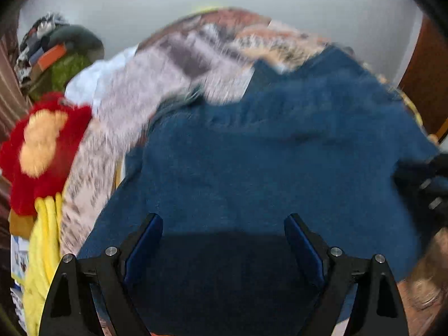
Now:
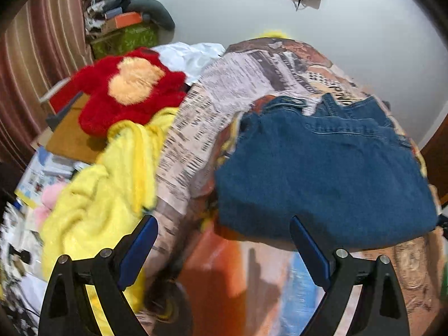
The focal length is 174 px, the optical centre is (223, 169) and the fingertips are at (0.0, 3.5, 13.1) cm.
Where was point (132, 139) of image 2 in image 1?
[41, 227]
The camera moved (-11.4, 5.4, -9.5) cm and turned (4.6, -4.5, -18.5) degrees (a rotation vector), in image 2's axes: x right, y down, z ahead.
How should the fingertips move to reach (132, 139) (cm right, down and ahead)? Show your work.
In image 1: (41, 227)
Lens distortion: too large to triangulate
Estimated depth ≈ 23.2 cm
Right of the camera ≈ -13.8 cm
Down from the camera ≈ -4.5 cm
From the fingertips = (right, down, depth) - fingertips = (-13.8, -4.5, 23.2) - (0.0, 3.5, 13.1) = (-13.8, -8.0, 10.1) cm
Between the fingers? no
